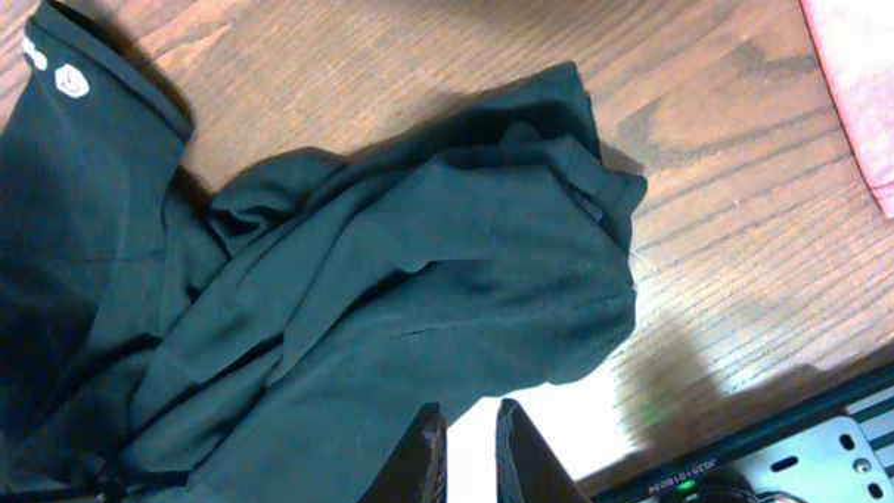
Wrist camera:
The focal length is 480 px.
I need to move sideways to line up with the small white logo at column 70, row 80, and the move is 25 cm left.
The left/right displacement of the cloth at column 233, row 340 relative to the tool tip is 16 cm left.
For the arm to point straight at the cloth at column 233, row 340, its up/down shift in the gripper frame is 11 cm down.
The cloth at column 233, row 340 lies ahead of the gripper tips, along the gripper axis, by 20 cm.
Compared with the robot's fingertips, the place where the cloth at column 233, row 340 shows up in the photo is higher.
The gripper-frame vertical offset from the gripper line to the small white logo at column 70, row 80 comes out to 5 cm up.
